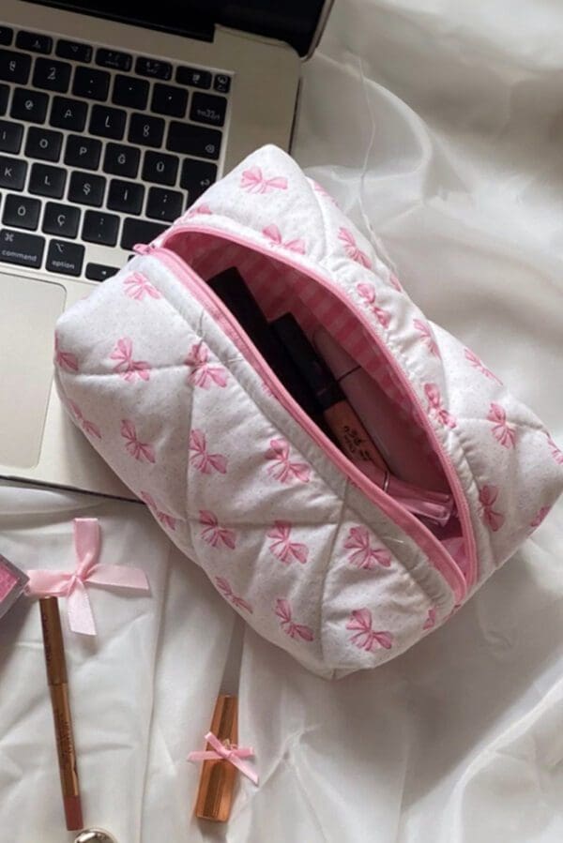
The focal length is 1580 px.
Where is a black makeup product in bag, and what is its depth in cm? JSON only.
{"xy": [264, 338], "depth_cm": 74.3}
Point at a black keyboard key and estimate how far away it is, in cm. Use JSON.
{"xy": [193, 140], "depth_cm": 79.6}
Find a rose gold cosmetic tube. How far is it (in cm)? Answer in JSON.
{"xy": [60, 710], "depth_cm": 75.8}
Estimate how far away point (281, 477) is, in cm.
70.6
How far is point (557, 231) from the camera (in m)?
0.859
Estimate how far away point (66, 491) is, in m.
0.780
